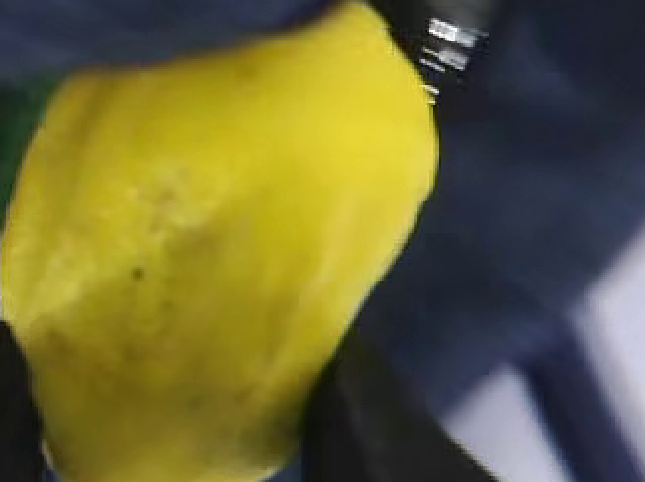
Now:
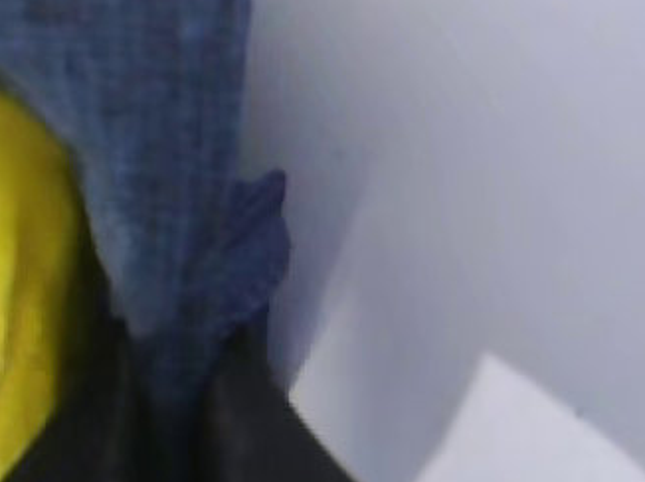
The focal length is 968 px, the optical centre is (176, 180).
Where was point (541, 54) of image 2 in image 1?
out of view
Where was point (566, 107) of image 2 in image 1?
out of view
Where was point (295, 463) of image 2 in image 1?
on the gripper
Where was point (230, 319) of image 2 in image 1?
on the gripper
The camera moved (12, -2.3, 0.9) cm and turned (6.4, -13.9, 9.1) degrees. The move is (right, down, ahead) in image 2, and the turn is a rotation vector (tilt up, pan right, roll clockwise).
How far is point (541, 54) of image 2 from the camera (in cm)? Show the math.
Same point in image 1: out of view, so can't triangulate
Depth ~ 11.5 cm
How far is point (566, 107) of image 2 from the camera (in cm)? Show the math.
Same point in image 1: out of view, so can't triangulate
Depth ~ 11.3 cm
